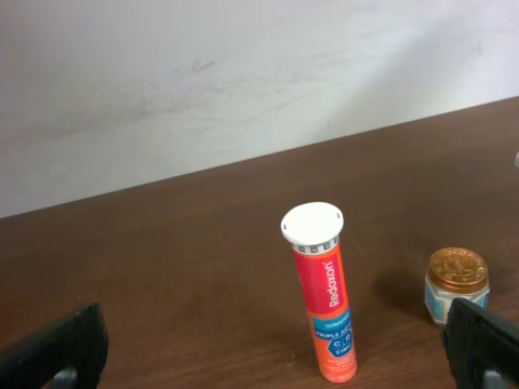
the white cap at (313, 222) measured width	1.3 inches.
range the white cap at (313, 222) to the small gold-lidded jar at (456, 279)	5.0 inches.
less depth (the small gold-lidded jar at (456, 279) vs the white cap at (313, 222))	The white cap.
